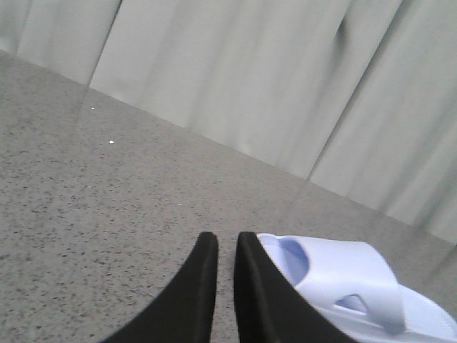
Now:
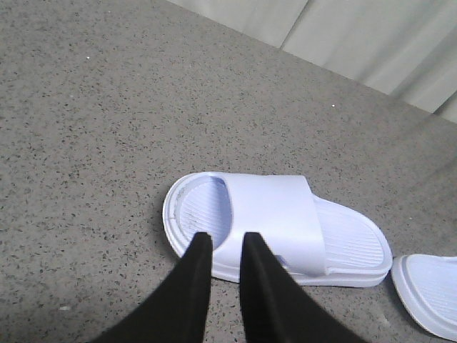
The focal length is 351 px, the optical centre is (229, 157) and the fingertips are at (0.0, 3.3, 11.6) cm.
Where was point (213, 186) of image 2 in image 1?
[280, 250]
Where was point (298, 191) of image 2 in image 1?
[368, 255]
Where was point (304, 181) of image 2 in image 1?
[373, 250]
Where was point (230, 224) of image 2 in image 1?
[308, 266]
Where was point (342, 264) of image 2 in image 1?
[416, 328]
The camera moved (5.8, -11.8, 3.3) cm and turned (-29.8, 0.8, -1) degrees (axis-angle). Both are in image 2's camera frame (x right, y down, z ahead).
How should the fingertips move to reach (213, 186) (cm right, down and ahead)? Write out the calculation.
Same point in image 1: (280, 250)
Lens distortion: small
Corrected for the turn = (280, 250) rotated by (29.8, -0.8, 1) degrees = (275, 64)
Parallax in y = 64 - 186 = -122 px
Pixels from centre = 64 - 157 = -93 px
Depth = (focal length · move down - pixels from centre · move ahead) / parallax = (351 · (-11.8) - (-93) · 3.3) / (-122) = (-4141.8 - (-306.9)) / (-122) = -3834.9 / (-122) = 31.4 cm
Right of the camera = (x - centre x) · depth / focal length = (213 - 229) · 31.4 / 351 = -1.4 cm
Down from the camera = (y - centre y) · depth / focal length = (186 - 157) · 31.4 / 351 = 2.6 cm
From the fingertips = (right, down, depth) - fingertips = (-1.4, 2.6, 31.4) - (0.0, 3.3, 11.6) = (-1.4, -0.7, 19.8) cm
If I closed now, would that point be between the fingertips? no
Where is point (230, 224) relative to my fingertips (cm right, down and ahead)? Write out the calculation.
Same point in image 1: (308, 266)
Lens distortion: small
Corrected for the turn = (308, 266) rotated by (29.8, -0.8, 1) degrees = (301, 80)
Parallax in y = 80 - 224 = -144 px
Pixels from centre = 80 - 157 = -77 px
Depth = (focal length · move down - pixels from centre · move ahead) / parallax = (351 · (-11.8) - (-77) · 3.3) / (-144) = (-4141.8 - (-254.1)) / (-144) = -3887.7 / (-144) = 27.0 cm
Right of the camera = (x - centre x) · depth / focal length = (230 - 229) · 27.0 / 351 = 0.1 cm
Down from the camera = (y - centre y) · depth / focal length = (224 - 157) · 27.0 / 351 = 5.2 cm
From the fingertips = (right, down, depth) - fingertips = (0.1, 5.2, 27.0) - (0.0, 3.3, 11.6) = (0.1, 1.9, 15.4) cm
If I closed now, would that point be between the fingertips? no
